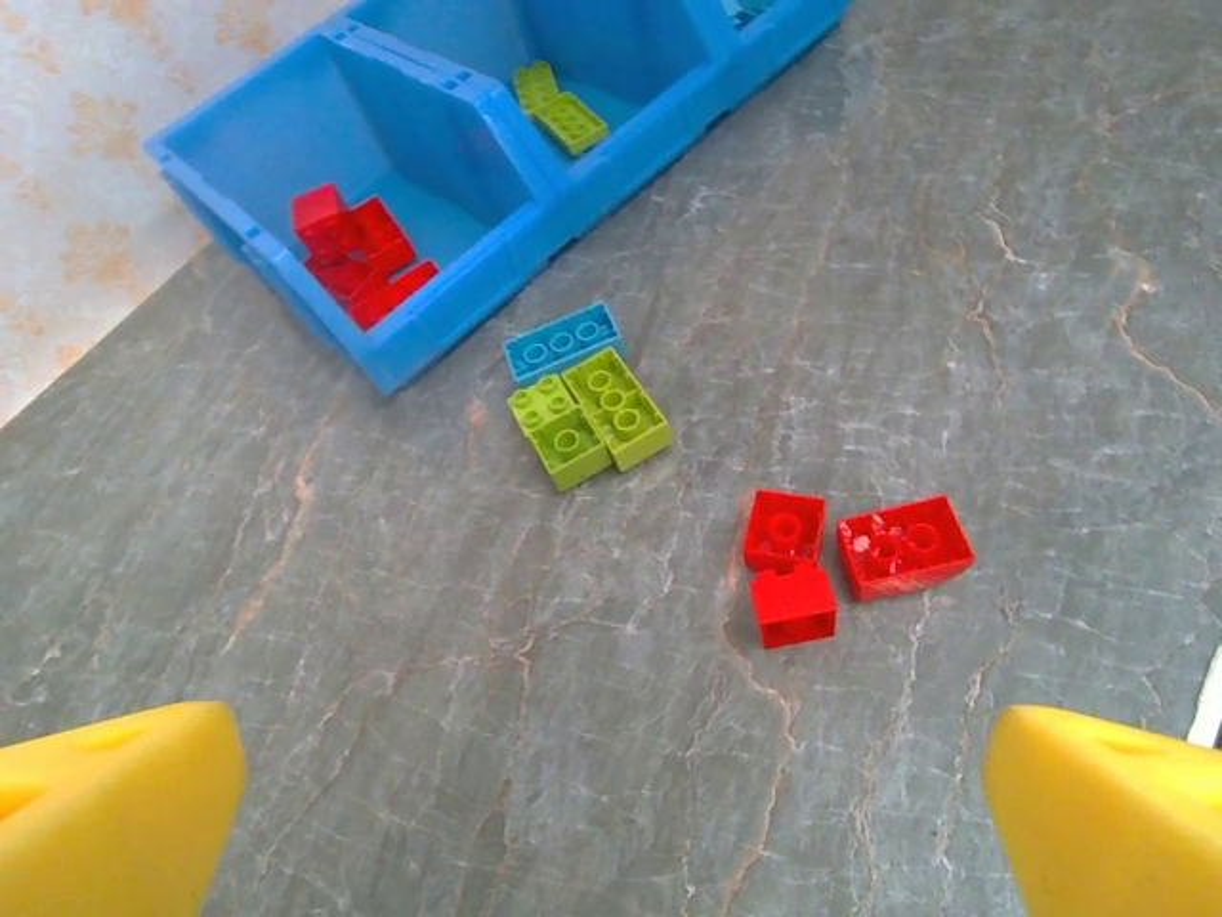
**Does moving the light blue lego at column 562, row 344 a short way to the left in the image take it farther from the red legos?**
Yes.

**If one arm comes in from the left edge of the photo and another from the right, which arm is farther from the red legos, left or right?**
Left.

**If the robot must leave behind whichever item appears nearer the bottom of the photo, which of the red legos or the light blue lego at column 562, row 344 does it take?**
The light blue lego.

